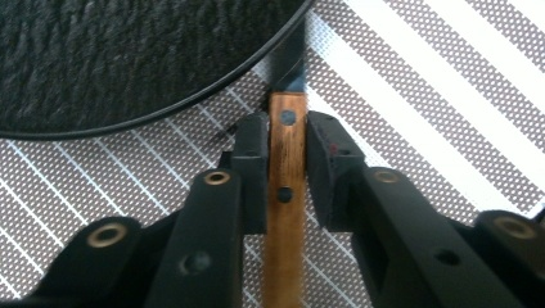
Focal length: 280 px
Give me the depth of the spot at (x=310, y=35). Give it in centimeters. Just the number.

12.8

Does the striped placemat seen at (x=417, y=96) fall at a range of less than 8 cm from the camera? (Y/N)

N

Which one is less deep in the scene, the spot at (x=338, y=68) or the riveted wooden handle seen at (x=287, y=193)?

riveted wooden handle seen at (x=287, y=193)

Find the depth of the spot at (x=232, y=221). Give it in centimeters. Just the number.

6.2

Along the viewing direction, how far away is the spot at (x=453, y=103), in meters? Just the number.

0.126

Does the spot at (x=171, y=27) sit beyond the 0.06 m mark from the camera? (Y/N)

Y

